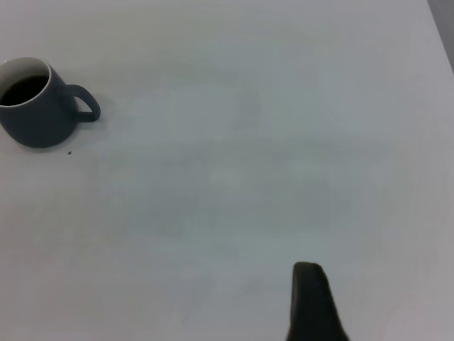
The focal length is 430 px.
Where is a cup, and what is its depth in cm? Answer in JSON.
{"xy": [40, 114], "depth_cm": 49.7}
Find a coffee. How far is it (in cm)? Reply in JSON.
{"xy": [27, 88], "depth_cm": 54.1}
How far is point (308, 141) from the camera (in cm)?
54.0
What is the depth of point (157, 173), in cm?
52.7
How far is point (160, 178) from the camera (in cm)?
52.3
